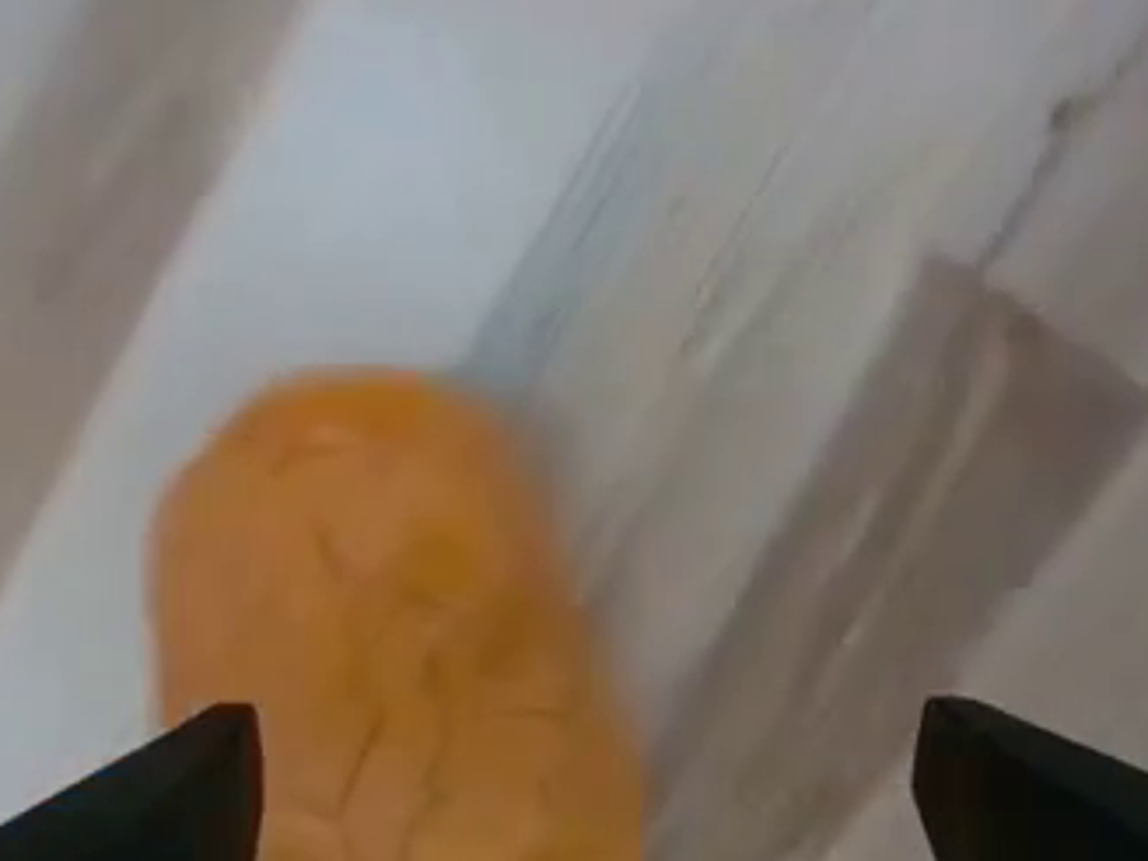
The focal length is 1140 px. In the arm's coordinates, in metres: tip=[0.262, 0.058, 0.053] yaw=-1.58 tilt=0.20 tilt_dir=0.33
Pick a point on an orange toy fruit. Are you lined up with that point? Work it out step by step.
Orange toy fruit: pixel (397, 719)
Going straight down, the gripper lands at: (584, 692)
Error right in the picture ≈ -0.020 m
Error up in the picture ≈ -0.001 m
Picture right, in the arm's axes = (cos(yaw), sin(yaw)) = (cos(-1.58), sin(-1.58)) = (-0.009, -1.000)
Picture up, in the arm's axes = (-sin(yaw), cos(yaw)) = (1.000, -0.009)
Move = error right × picture right + error up × picture up = -0.020 × (-0.009, -1.000) + (-0.001) × (1.000, -0.009) = (-0.001, 0.020) m
Goal = tip + move = (0.262, 0.058) + (-0.001, 0.020) = (0.261, 0.078) m
Length of the move = √((-0.001)² + 0.020²) = 0.02002 m
Lined up (within 0.02 m)? 0.02002 ≥ 0.02, so no
